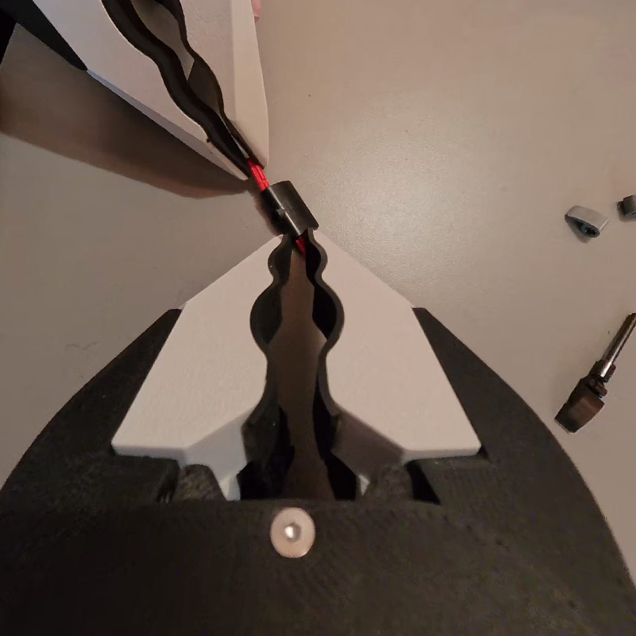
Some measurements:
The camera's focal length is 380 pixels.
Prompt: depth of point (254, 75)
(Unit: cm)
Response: 12.0

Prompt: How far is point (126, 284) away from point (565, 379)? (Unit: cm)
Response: 18.1

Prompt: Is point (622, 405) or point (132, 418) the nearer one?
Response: point (132, 418)

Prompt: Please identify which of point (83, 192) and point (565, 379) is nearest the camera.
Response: point (83, 192)

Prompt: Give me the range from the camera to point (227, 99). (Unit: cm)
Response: 12.0

